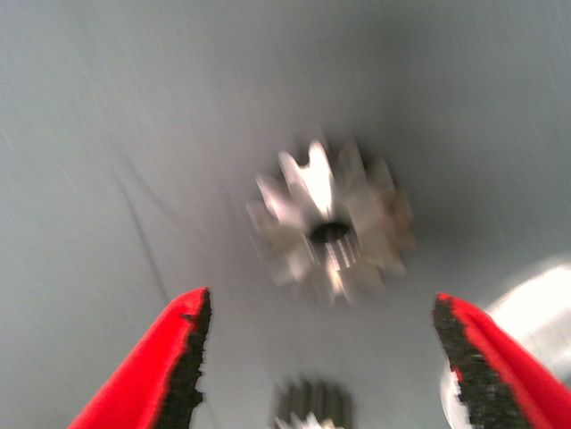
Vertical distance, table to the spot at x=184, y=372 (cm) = 8
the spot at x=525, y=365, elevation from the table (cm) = 7
